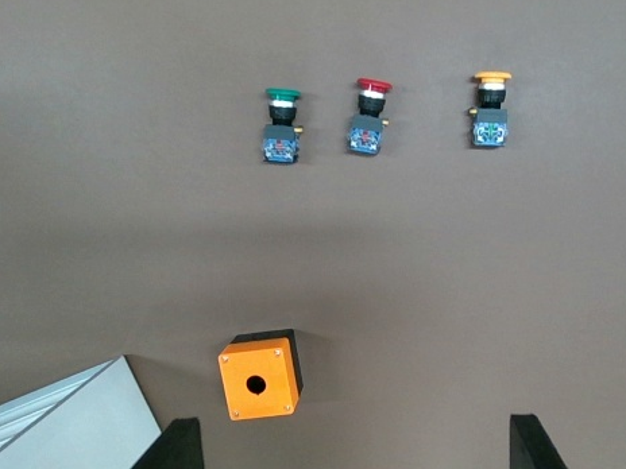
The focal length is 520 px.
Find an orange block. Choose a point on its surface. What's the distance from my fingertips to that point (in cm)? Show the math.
Where the fingertips would meet: pixel (356, 425), depth ≈ 16.4 cm
Orange block: pixel (259, 367), depth ≈ 56.9 cm
Forward = object depth - fingertip depth = 56.9 - 16.4 = 40.5 cm
Right of the fingertips ≈ -13.2 cm
Down from the fingertips ≈ 8.5 cm
Straight-line distance = √(forward² + right² + down²) = √(40.5² + (-13.2)² + 8.5²) = 43.4 cm
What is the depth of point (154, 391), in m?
0.641
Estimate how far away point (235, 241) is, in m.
0.608
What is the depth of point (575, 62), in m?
0.568
